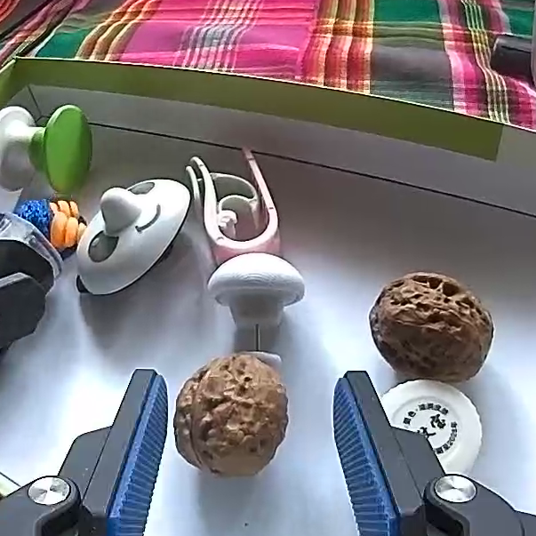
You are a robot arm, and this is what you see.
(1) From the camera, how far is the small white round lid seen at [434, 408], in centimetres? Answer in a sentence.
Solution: Seen from the camera, the small white round lid seen at [434, 408] lies at a depth of 11.6 cm.
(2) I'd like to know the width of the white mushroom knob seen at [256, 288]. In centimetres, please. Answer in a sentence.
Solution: For the white mushroom knob seen at [256, 288], the width is 2.0 cm.
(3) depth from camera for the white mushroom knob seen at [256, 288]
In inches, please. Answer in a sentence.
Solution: From where the picture was taken, the white mushroom knob seen at [256, 288] is about 5.6 in away.
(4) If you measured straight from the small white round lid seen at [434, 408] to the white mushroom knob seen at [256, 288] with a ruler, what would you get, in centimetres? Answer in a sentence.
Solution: The 3D distance between the small white round lid seen at [434, 408] and the white mushroom knob seen at [256, 288] comes to 5.4 cm.
